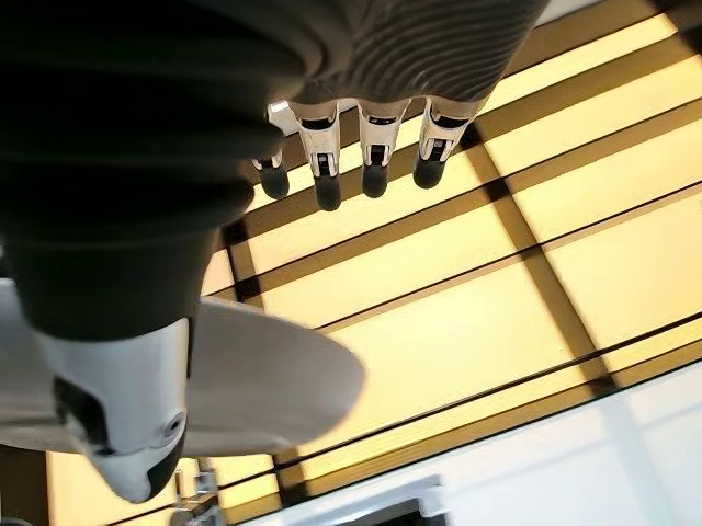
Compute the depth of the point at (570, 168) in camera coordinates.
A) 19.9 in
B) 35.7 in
B
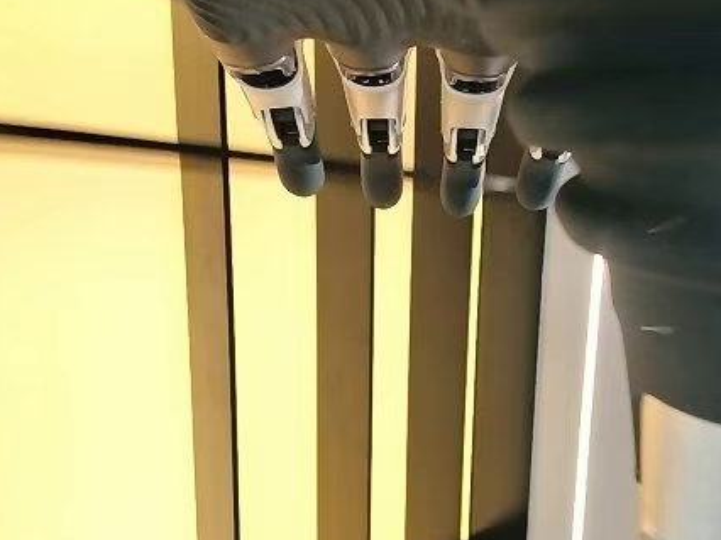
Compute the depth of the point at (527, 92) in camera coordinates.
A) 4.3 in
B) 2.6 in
B
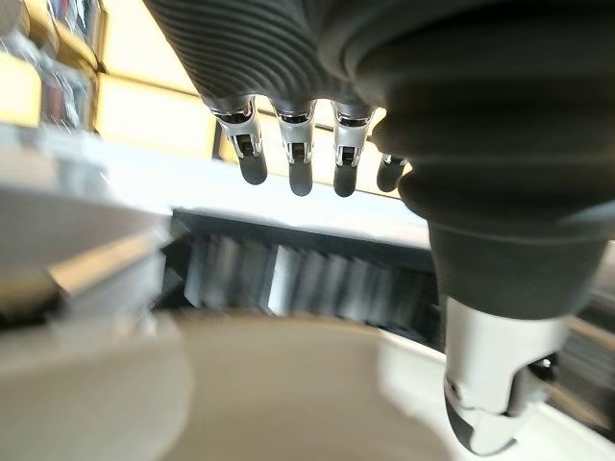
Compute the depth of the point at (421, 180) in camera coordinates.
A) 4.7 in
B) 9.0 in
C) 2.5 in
C
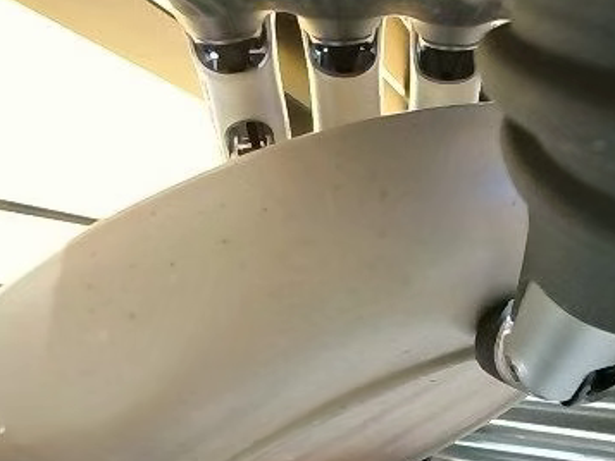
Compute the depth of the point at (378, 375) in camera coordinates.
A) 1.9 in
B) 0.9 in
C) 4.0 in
C
